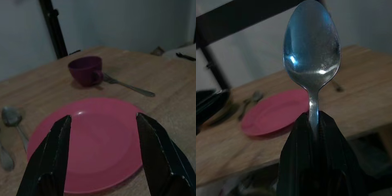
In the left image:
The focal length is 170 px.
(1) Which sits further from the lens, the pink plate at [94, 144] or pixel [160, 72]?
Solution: pixel [160, 72]
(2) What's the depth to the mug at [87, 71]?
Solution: 42.8 centimeters
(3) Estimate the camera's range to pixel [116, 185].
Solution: 21.4 centimeters
